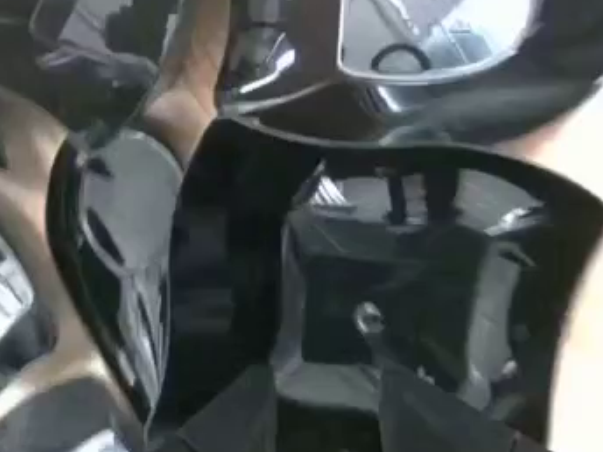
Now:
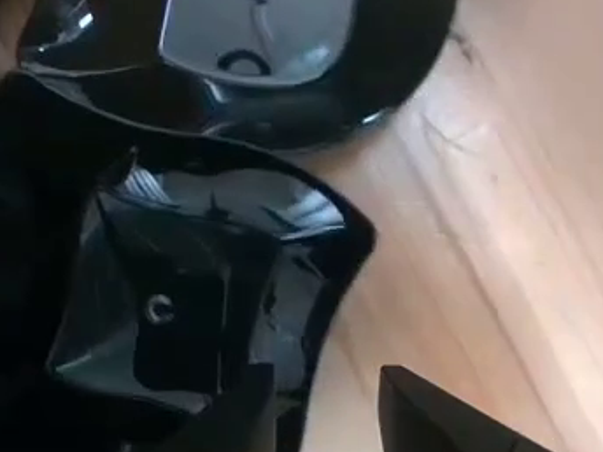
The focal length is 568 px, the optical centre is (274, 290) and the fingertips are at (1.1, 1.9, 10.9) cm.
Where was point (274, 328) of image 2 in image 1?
[494, 321]
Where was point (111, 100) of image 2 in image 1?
[299, 124]
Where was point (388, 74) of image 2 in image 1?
[595, 43]
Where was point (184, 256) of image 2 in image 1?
[385, 262]
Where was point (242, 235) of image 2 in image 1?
[445, 234]
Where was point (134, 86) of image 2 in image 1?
[319, 106]
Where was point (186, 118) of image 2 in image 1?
[369, 127]
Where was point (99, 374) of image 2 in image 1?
[320, 388]
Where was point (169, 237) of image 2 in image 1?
[368, 246]
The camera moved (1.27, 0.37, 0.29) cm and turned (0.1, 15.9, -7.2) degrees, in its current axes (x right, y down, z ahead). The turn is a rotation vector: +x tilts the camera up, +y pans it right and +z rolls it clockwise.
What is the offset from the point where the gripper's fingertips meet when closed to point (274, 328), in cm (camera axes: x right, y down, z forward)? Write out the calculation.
Match in image 1: (494, 321)
Lens distortion: small
Corrected for the turn = (494, 321) rotated by (-0.1, -15.9, 7.2) degrees = (322, 336)
Shift in x = 322 − 274 = 48 px
Pixels from centre = 322 − 274 = 48 px
Depth = (focal length × move right − pixels from centre × move ahead) / shift = (568 × 1.27 − 48 × 0.29) / 48 = (721.36 − 13.92) / 48 = 707.44 / 48 = 14.7 cm
Right of the camera = (x − centre x) × depth / focal length = (274 − 274) × 14.7 / 568 = 0.0 cm
Down from the camera = (y − centre y) × depth / focal length = (328 − 290) × 14.7 / 568 = 1.0 cm
From the fingertips = (right, down, depth) − fingertips = (0.0, 1.0, 14.7) − (1.1, 1.9, 10.9) = (-1.1, -0.9, 3.8) cm
Between the fingers? no
